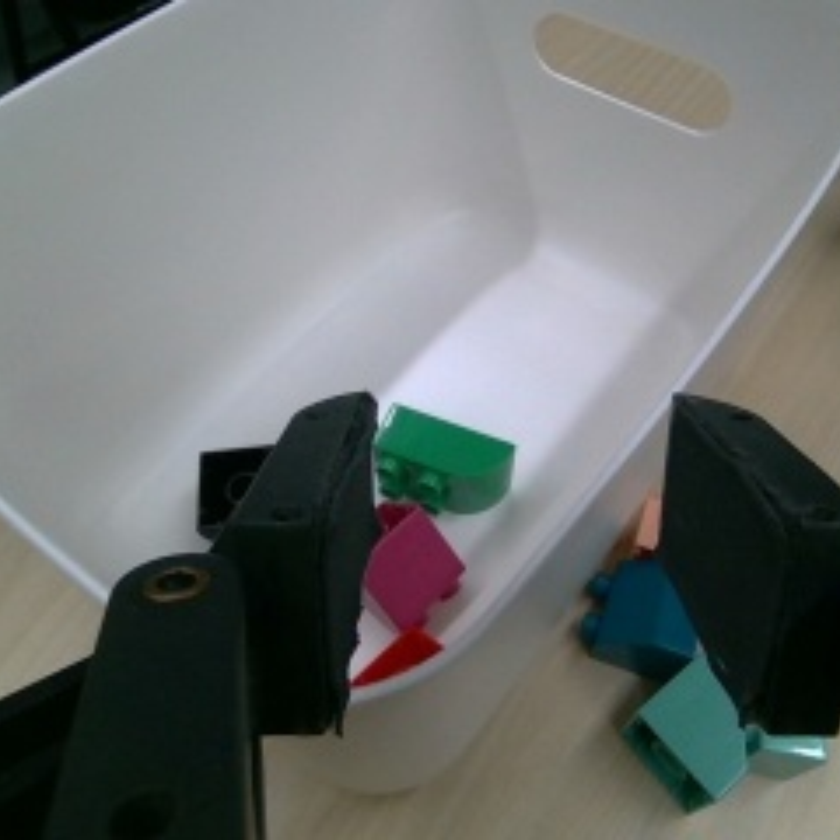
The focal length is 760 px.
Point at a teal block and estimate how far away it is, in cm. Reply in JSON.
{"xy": [684, 733], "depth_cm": 22.2}
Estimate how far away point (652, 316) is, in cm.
34.1
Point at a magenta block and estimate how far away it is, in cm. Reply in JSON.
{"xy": [414, 568], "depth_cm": 25.2}
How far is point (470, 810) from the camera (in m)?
0.238
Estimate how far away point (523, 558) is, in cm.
27.9
